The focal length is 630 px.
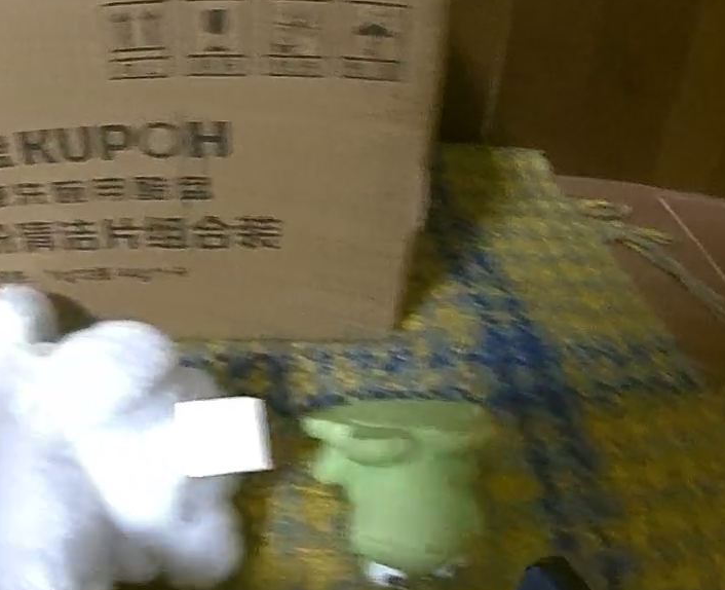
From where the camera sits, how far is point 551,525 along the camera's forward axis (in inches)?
7.43

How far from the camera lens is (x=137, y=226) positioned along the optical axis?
0.646ft

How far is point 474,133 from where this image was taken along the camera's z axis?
15.08 inches

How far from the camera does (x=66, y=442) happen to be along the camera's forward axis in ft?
0.438

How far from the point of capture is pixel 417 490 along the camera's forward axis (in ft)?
0.532

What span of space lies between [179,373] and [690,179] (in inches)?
16.52

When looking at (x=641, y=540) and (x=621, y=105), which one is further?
(x=621, y=105)

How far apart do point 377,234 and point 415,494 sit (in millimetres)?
88

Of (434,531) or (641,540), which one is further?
(641,540)

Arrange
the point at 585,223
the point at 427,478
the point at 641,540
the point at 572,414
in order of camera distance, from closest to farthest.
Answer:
the point at 427,478, the point at 641,540, the point at 572,414, the point at 585,223

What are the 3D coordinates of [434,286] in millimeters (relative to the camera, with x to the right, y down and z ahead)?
(32, -4, 275)

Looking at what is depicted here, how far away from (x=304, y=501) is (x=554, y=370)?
115 millimetres

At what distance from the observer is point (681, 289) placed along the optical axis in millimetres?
325

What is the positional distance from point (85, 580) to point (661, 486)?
19.1 centimetres

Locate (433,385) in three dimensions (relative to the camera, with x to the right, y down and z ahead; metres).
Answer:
(0.026, 0.033, 0.229)

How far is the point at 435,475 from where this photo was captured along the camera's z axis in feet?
0.539

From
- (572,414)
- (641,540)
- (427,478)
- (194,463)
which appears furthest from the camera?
(572,414)

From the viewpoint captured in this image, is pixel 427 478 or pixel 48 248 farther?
pixel 48 248

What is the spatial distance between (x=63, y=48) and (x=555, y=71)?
0.298 metres

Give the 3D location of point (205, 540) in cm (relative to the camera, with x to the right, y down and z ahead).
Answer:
(-3.9, 6.2, 14.8)

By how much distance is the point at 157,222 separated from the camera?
19.7 centimetres

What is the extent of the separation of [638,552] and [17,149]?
0.774 ft

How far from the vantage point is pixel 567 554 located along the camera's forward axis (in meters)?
0.181
